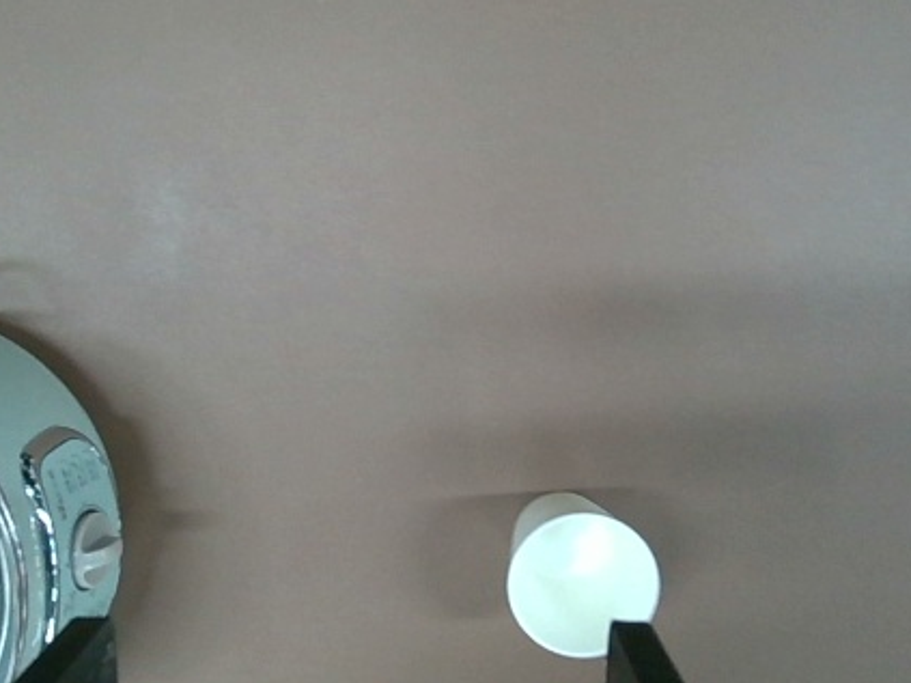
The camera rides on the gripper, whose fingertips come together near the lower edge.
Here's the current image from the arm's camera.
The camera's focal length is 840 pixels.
### How far is it, along the gripper's heading, from the fingertips to the cup located at (x=582, y=572)?
About 26.8 cm

### L/R offset to the cup located at (x=582, y=572) from the tips?
9.8 cm to the right

